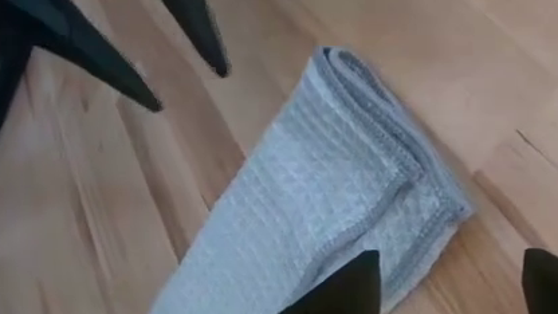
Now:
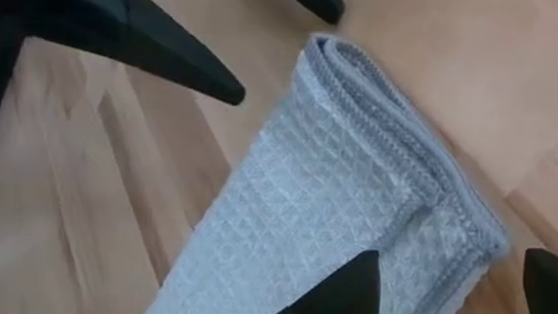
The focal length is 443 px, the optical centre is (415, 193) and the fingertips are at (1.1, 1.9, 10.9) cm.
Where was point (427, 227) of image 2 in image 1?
[410, 198]
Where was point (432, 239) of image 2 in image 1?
[414, 207]
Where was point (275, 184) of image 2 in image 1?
[286, 167]
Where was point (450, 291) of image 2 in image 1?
[426, 246]
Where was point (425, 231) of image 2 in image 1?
[409, 202]
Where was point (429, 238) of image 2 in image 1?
[412, 206]
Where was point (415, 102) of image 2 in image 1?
[401, 100]
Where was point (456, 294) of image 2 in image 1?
[432, 249]
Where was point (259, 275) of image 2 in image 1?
[271, 244]
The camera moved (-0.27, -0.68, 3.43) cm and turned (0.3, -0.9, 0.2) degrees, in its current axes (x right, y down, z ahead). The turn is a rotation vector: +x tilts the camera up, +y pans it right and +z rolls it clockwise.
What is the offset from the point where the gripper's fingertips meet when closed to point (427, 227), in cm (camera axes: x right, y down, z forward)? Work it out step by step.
In image 1: (410, 198)
Lens distortion: small
Corrected for the turn = (410, 198) rotated by (-0.3, 0.9, -0.2) degrees = (417, 200)
Disparity in y = 200 − 227 = -27 px
Pixels from centre = 200 − 193 = 7 px
Depth = (focal length × move down − pixels from centre × move ahead) ÷ disparity = (443 × (-0.68) − 7 × 3.43) ÷ (-27) = (-301.24 − 24.01) ÷ (-27) = -325.25 ÷ (-27) = 12.0 cm
Right of the camera = (x − centre x) × depth ÷ focal length = (427 − 415) × 12.0 ÷ 443 = 0.3 cm
Down from the camera = (y − centre y) × depth ÷ focal length = (227 − 193) × 12.0 ÷ 443 = 0.9 cm
Offset = (right, down, depth) − fingertips = (0.3, 0.9, 12.0) − (1.1, 1.9, 10.9) = (-0.8, -1.0, 1.1) cm
Would closing now pinch that exact spot? maybe
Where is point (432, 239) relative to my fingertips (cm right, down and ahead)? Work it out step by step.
In image 1: (414, 207)
Lens distortion: small
Corrected for the turn = (414, 207) rotated by (-0.3, 0.9, -0.2) degrees = (421, 209)
Disparity in y = 209 − 239 = -30 px
Pixels from centre = 209 − 193 = 16 px
Depth = (focal length × move down − pixels from centre × move ahead) ÷ disparity = (443 × (-0.68) − 16 × 3.43) ÷ (-30) = (-301.24 − 54.88) ÷ (-30) = -356.12 ÷ (-30) = 11.9 cm
Right of the camera = (x − centre x) × depth ÷ focal length = (432 − 415) × 11.9 ÷ 443 = 0.5 cm
Down from the camera = (y − centre y) × depth ÷ focal length = (239 − 193) × 11.9 ÷ 443 = 1.2 cm
Offset = (right, down, depth) − fingertips = (0.5, 1.2, 11.9) − (1.1, 1.9, 10.9) = (-0.6, -0.7, 1.0) cm
Would closing now pinch that exact spot? maybe
